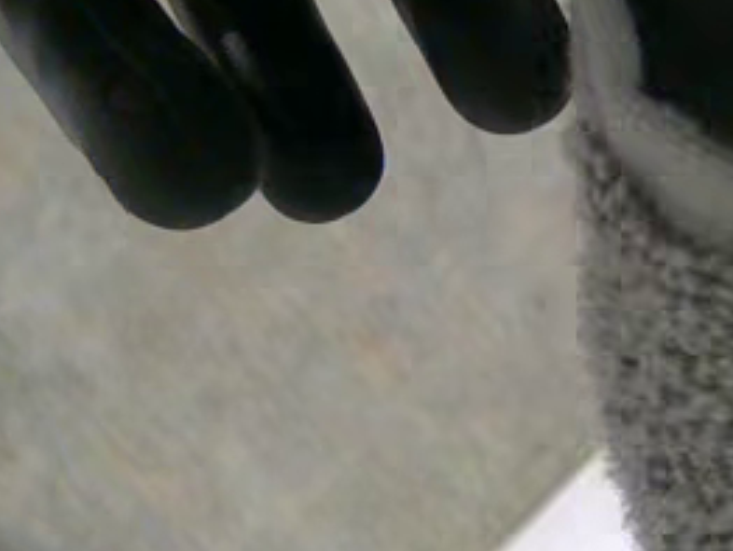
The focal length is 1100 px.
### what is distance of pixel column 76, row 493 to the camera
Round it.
About 72 centimeters

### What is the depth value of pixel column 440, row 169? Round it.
About 71 centimeters

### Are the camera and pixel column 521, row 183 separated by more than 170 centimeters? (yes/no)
No

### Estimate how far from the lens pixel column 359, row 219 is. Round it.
About 71 centimeters

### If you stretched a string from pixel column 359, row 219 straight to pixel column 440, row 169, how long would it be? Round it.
About 6 centimeters

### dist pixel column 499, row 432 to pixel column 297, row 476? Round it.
About 13 centimeters

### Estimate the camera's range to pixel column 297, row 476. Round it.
About 73 centimeters

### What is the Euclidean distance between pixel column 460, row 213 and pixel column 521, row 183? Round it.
About 5 centimeters

